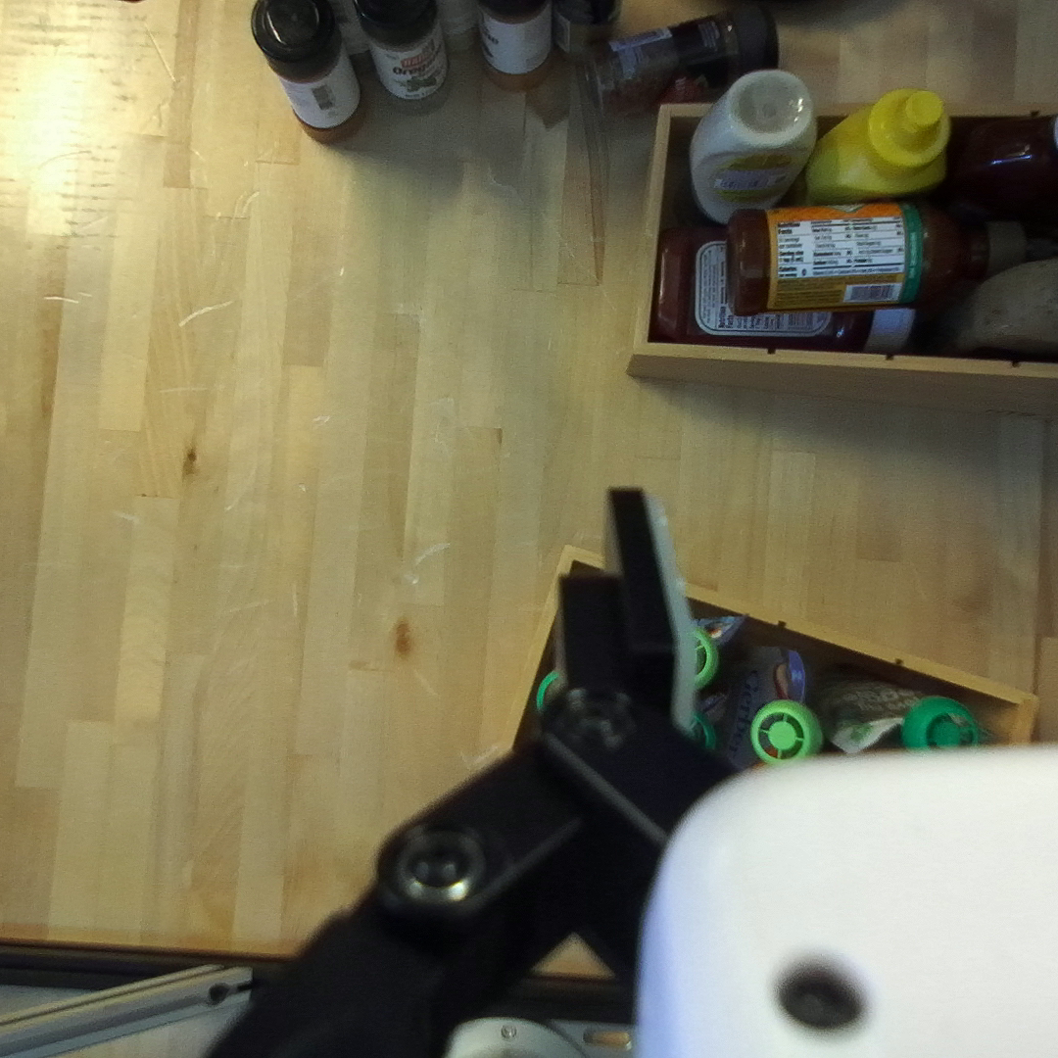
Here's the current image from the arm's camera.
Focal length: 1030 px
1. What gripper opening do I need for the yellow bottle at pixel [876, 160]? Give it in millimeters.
45 millimeters
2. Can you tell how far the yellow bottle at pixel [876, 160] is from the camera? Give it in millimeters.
512 millimeters
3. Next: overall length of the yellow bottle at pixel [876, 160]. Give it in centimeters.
6.6 centimeters
